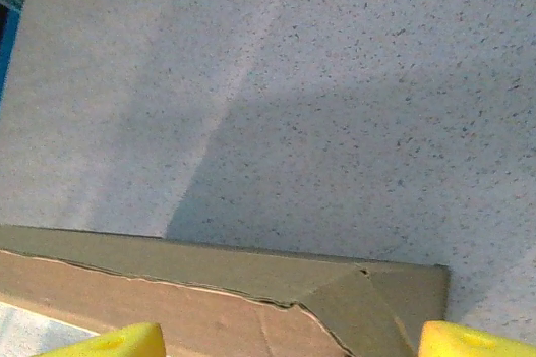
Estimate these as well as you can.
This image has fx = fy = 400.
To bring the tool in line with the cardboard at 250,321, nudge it left.
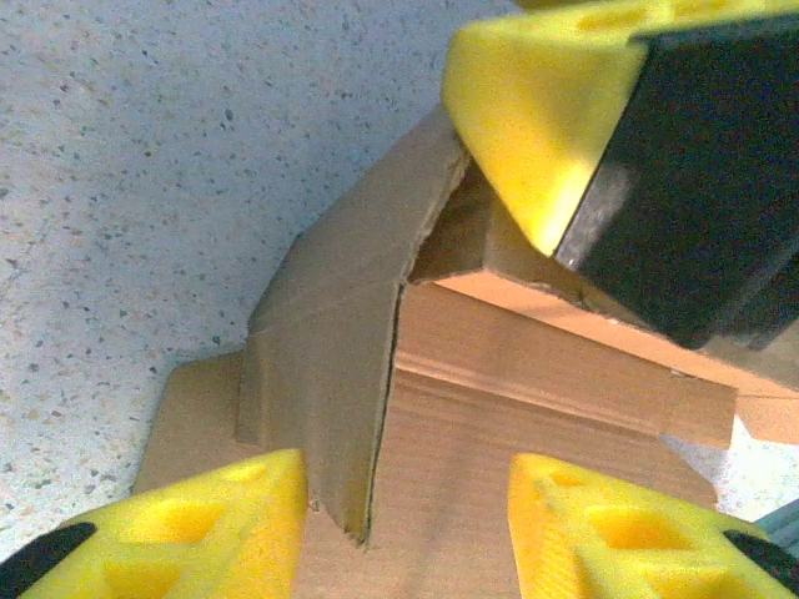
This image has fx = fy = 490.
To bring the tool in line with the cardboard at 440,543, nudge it right.
